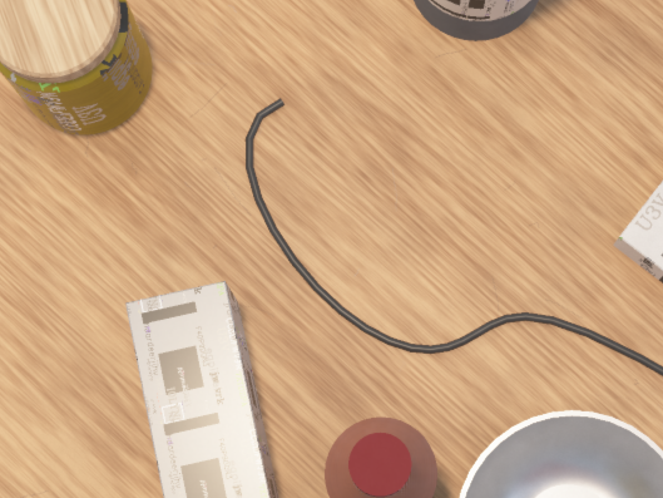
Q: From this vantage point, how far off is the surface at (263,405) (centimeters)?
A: 100.8 centimetres.
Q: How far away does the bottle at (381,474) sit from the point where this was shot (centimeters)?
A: 76.8 centimetres.
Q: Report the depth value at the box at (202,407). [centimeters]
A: 92.8 centimetres.
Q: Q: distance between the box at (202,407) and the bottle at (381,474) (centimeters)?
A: 18.8 centimetres.
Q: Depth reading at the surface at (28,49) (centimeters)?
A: 92.7 centimetres.
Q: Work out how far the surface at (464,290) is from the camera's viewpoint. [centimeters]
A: 101.6 centimetres.
